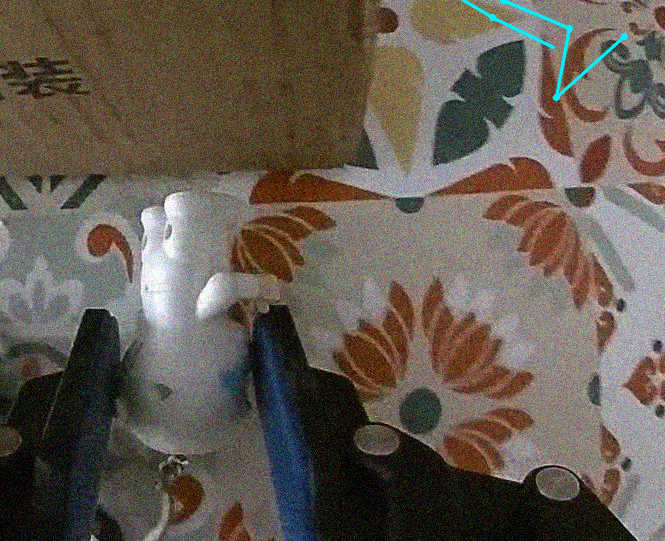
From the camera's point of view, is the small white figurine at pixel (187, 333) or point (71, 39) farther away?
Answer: small white figurine at pixel (187, 333)
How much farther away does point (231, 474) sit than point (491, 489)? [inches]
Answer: 2.0
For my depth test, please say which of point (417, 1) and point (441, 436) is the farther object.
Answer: point (417, 1)
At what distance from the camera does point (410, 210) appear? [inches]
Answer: 5.7
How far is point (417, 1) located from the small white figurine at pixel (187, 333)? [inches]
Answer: 4.3
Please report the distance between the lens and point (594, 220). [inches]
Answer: 5.7
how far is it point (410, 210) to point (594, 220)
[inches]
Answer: 1.9
